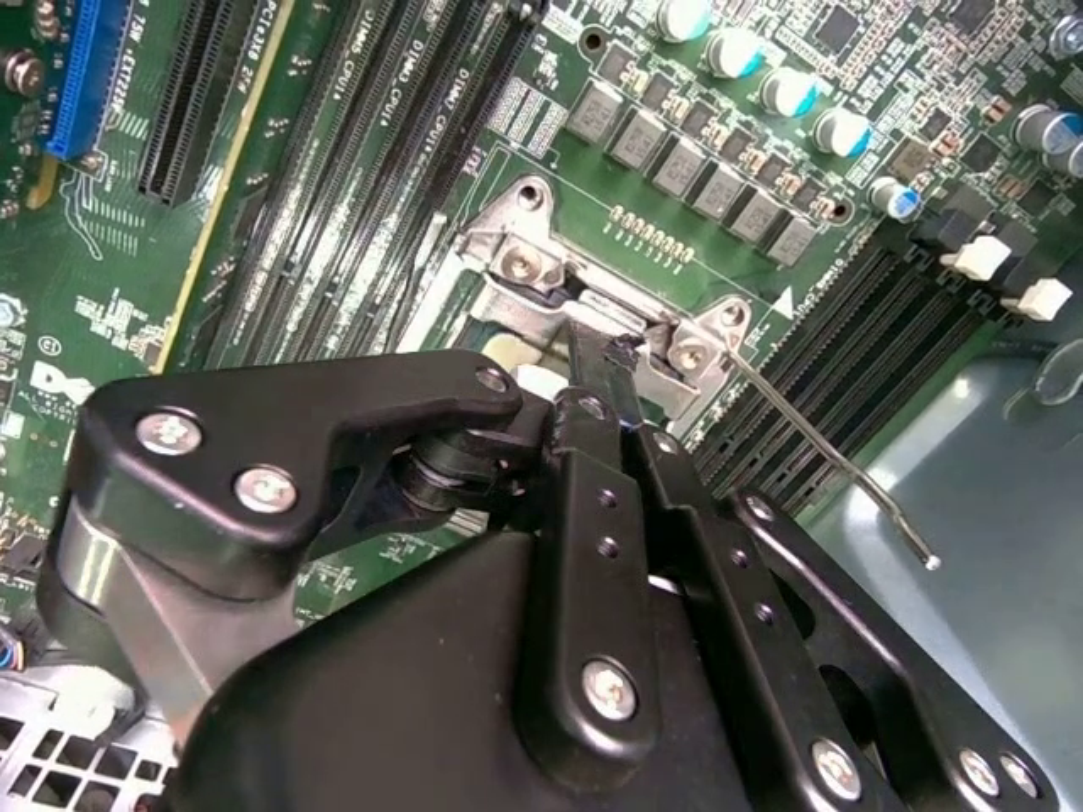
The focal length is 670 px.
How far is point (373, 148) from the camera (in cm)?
13.7
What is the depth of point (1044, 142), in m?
0.136
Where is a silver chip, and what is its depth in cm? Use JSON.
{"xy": [599, 105], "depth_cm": 13.1}
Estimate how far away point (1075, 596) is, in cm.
13.2
